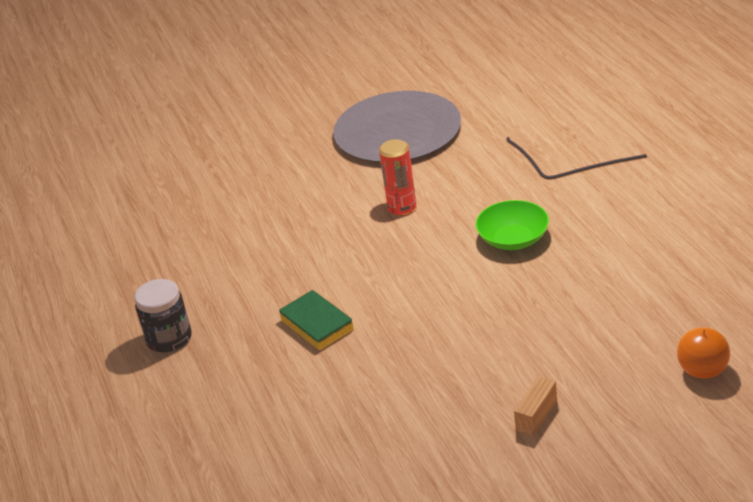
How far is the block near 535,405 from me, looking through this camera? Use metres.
Approximately 1.96 m.
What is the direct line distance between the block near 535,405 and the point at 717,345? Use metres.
Approximately 0.28 m.
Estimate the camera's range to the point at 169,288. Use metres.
Approximately 2.19 m.
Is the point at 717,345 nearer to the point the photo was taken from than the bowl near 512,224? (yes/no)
Yes.
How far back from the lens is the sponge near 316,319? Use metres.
Approximately 2.20 m.
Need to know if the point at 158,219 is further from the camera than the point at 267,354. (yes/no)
Yes.
